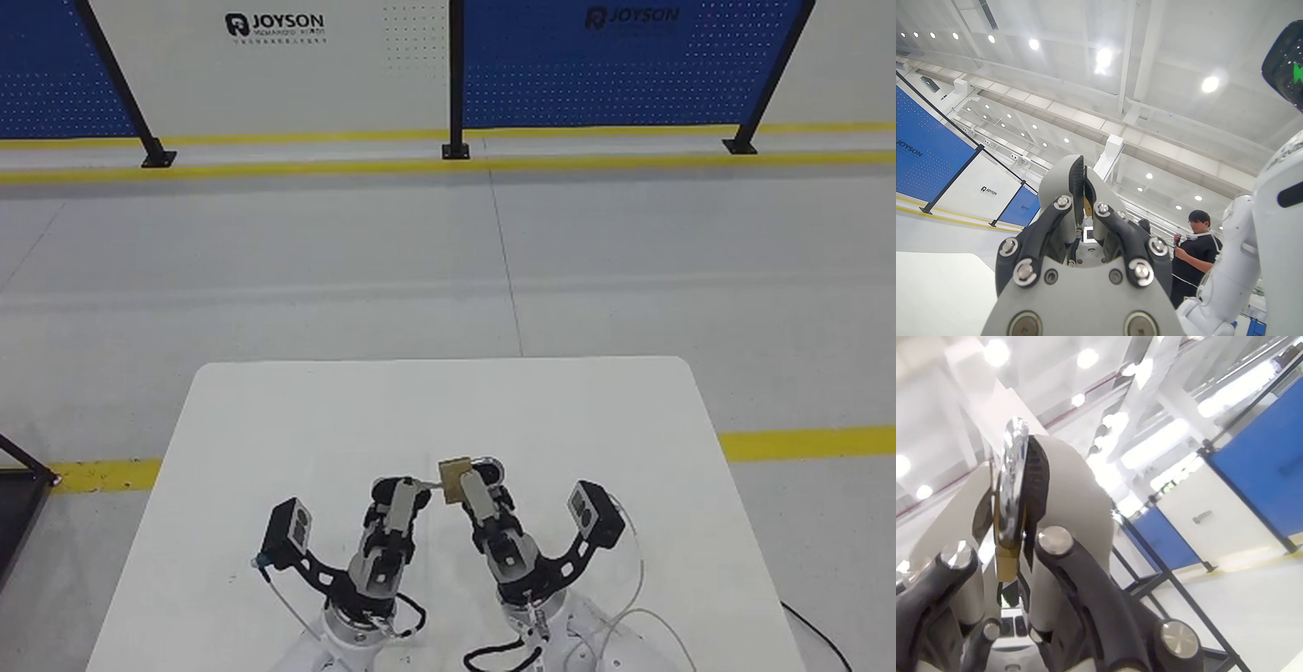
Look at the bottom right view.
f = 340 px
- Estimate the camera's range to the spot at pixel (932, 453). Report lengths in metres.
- In this image, the depth of the spot at pixel (932, 453) is roughly 4.938 m.
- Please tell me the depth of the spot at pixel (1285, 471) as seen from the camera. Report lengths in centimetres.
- The distance from the camera to the spot at pixel (1285, 471) is 296.2 cm.
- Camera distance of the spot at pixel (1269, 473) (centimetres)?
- Seen from the camera, the spot at pixel (1269, 473) lies at a depth of 309.0 cm.
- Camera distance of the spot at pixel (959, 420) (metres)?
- The z-distance from the camera to the spot at pixel (959, 420) is 4.753 m.
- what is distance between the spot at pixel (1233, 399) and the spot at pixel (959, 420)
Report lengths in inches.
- Taking depth into account, the spot at pixel (1233, 399) and the spot at pixel (959, 420) are 193.4 in apart.
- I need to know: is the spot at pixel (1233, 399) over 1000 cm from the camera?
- no
